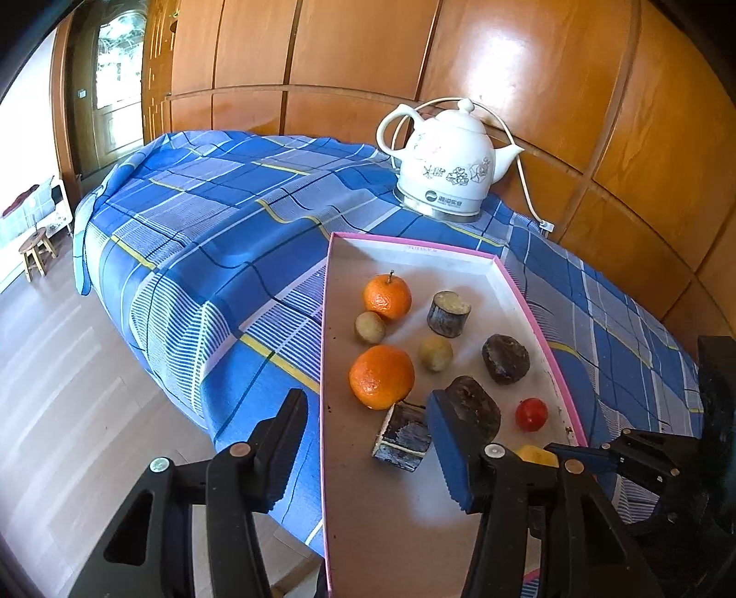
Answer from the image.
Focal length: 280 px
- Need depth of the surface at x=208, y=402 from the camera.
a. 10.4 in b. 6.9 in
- b. 6.9 in
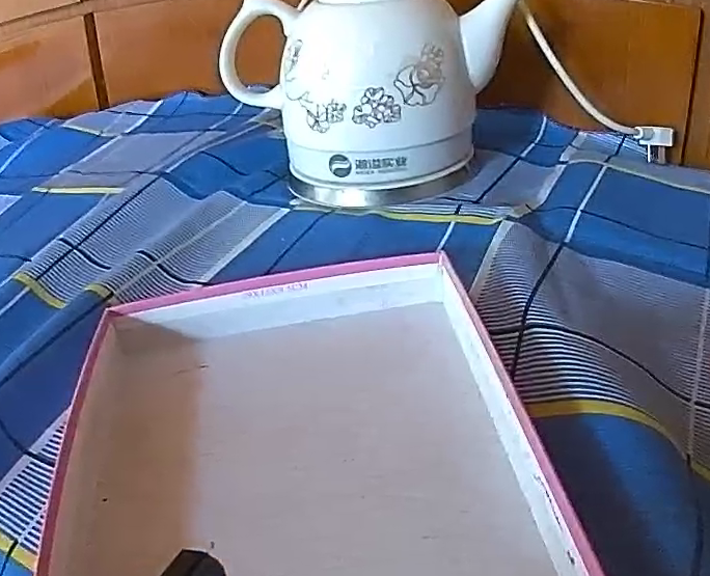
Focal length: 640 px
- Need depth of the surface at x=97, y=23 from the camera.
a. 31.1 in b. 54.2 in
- a. 31.1 in
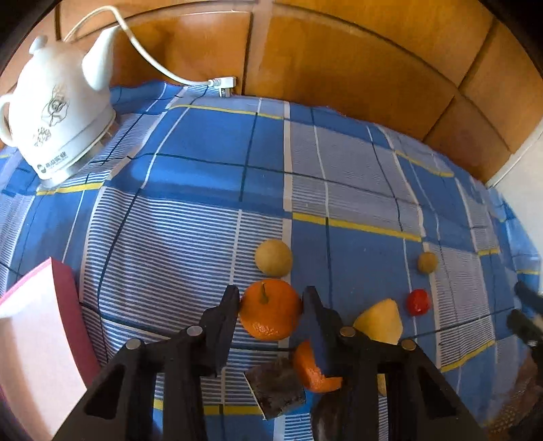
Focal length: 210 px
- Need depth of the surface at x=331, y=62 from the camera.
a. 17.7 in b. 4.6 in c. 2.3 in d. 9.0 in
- d. 9.0 in
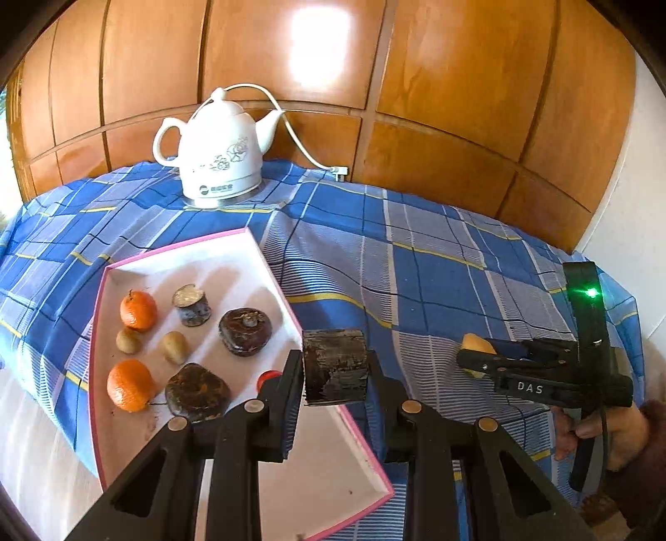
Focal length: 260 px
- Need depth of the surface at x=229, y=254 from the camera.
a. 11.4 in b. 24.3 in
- a. 11.4 in
